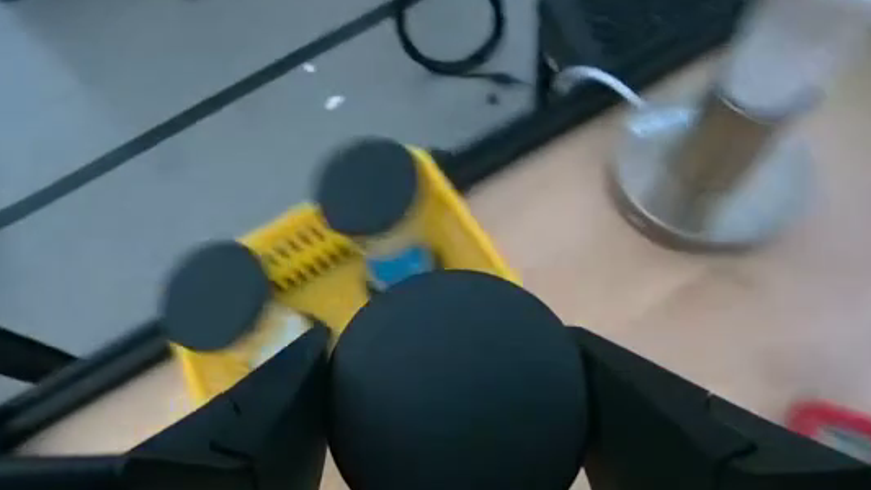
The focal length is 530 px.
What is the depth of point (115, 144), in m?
1.69
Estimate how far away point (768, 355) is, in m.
0.25
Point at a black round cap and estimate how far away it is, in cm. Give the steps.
Location: (455, 435)
Edge pixels: (329, 406), (585, 406)
Size in the image = 585 - 329 = 256 px
Physical size ≈ 4.2 cm
Distance = focal length · physical size / size in the image = 530 · 4.2 / 256 = 8.7 cm
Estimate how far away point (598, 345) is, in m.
0.10
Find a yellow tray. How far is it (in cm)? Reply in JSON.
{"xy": [311, 257], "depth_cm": 28.0}
